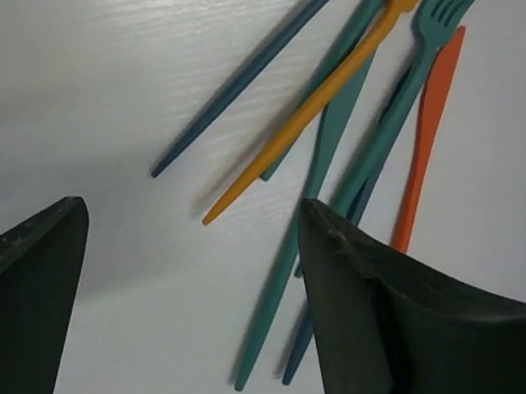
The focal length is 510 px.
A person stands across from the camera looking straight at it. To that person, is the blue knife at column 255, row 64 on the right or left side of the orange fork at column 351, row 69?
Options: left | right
right
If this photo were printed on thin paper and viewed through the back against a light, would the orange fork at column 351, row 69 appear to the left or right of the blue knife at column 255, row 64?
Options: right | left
left
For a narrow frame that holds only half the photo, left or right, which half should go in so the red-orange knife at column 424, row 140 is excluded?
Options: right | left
left
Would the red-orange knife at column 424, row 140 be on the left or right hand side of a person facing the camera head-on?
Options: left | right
left
